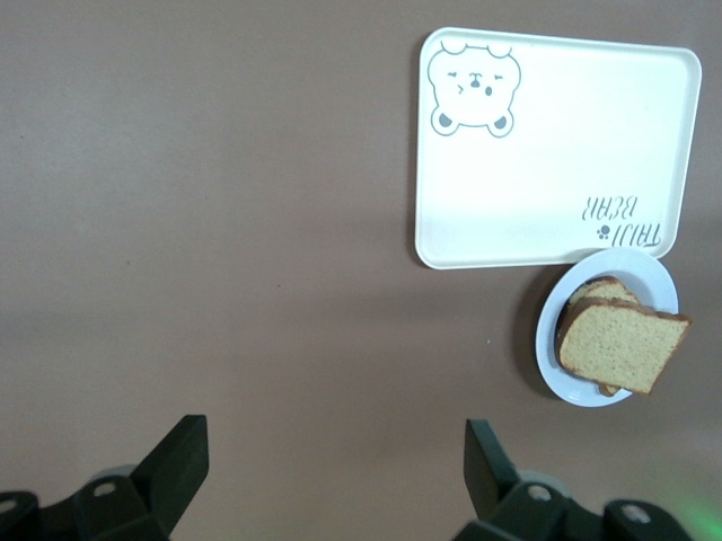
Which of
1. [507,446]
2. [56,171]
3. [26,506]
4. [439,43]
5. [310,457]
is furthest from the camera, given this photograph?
[507,446]

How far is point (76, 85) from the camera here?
411 mm

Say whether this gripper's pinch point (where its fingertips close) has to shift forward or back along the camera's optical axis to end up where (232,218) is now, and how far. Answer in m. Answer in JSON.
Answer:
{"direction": "forward", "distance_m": 0.304}

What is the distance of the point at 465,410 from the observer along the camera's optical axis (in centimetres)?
58.4

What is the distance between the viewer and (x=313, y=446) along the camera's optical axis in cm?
54.3

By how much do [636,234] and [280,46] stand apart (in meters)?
0.511

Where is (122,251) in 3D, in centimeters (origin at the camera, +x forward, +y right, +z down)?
(45.0, -25.0, -2.4)

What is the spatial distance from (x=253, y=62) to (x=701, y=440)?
2.798 ft

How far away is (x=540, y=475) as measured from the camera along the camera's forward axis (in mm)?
631

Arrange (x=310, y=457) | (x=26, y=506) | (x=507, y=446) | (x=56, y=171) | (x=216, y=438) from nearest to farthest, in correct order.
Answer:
(x=26, y=506) < (x=56, y=171) < (x=216, y=438) < (x=310, y=457) < (x=507, y=446)

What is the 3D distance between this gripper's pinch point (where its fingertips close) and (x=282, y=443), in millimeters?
405

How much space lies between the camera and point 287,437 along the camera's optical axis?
532 millimetres

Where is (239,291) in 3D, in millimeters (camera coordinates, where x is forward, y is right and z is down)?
(485, -138, 18)

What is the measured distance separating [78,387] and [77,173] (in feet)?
0.741

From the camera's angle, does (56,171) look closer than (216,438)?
Yes

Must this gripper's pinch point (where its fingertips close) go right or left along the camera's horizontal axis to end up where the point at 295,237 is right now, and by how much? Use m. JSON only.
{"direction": "left", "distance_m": 0.067}

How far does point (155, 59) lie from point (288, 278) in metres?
0.255

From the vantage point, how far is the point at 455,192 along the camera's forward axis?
517 mm

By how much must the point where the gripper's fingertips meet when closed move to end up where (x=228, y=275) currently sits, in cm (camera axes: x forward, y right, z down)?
(31.5, -13.9, -6.2)

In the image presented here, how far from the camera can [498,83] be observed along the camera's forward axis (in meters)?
0.502

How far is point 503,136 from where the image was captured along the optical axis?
1.695 feet

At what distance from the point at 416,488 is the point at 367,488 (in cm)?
7.0

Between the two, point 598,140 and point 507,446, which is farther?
point 507,446

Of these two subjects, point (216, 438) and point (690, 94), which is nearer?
point (216, 438)

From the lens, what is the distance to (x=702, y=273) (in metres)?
0.631

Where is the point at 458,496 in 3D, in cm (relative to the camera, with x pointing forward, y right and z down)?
(60.9, 13.2, 31.0)

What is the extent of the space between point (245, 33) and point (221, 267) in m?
0.241
